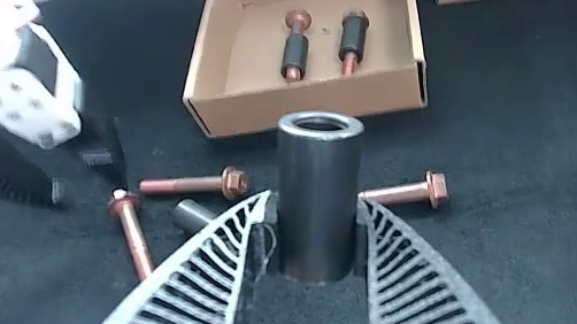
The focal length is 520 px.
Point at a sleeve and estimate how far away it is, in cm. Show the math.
Pixel: (318, 163)
Edge pixels: (320, 112), (320, 283)
Span in pixels = 283 - 112 = 171 px
True span ≈ 4.2 cm
Distance from the camera = focal length · true span / span in pixels = 520 · 4.2 / 171 = 12.8 cm
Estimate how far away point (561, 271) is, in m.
0.26
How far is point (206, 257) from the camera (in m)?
0.11
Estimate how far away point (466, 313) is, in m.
0.09
